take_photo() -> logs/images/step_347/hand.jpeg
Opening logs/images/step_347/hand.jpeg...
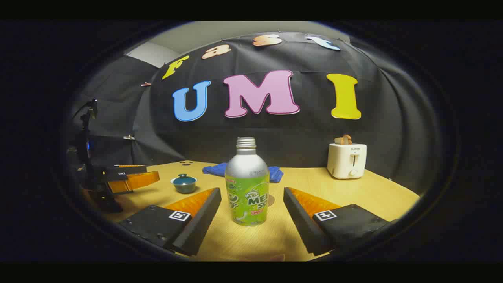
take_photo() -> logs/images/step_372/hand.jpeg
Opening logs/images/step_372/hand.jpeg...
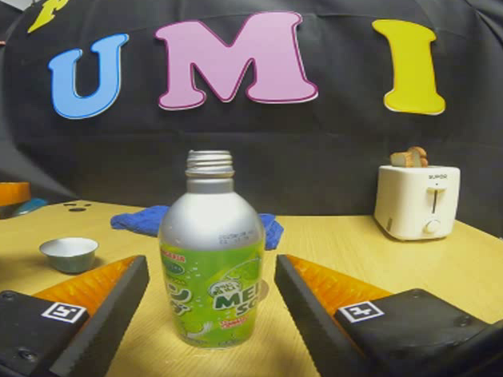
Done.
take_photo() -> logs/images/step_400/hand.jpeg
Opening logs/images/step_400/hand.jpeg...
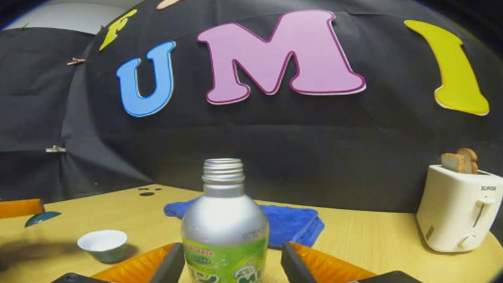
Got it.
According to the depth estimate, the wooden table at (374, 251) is 243 mm from the camera.
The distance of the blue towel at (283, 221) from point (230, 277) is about 247 mm.
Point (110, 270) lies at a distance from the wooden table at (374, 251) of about 344 mm.
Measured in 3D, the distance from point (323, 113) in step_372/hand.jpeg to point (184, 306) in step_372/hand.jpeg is 492 mm.
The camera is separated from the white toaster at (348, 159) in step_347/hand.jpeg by 353 mm.
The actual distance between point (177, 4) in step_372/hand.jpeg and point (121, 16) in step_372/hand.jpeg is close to 155 mm.
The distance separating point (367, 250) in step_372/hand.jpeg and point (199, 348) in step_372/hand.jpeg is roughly 319 mm.
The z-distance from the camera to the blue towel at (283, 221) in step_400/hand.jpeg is 351 mm.
